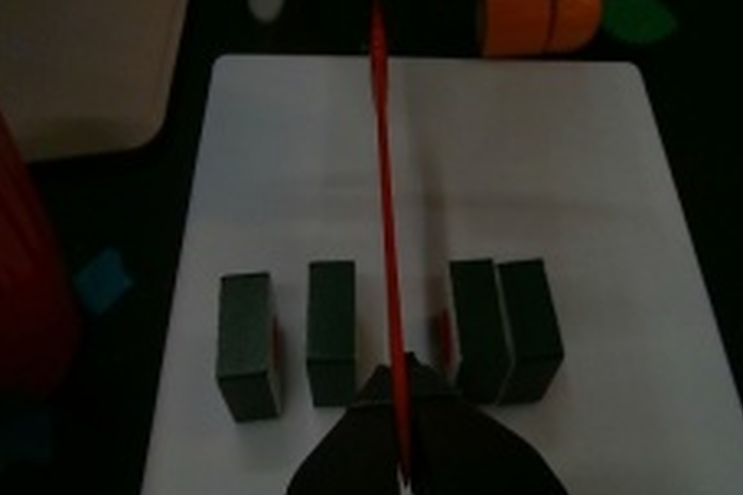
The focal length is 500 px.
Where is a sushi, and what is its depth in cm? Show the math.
Location: (334, 333)
Endpoints: (307, 333), (353, 333)
Size in the image = 353 - 307 = 46 px
Physical size ≈ 1.8 cm
Distance = focal length · physical size / size in the image = 500 · 1.8 / 46 = 19.6 cm
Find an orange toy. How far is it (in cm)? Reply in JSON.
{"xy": [539, 8], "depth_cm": 30.8}
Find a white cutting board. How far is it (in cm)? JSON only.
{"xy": [422, 193], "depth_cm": 28.0}
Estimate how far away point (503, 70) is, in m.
0.32
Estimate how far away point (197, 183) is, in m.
0.28
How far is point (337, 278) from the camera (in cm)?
21.2
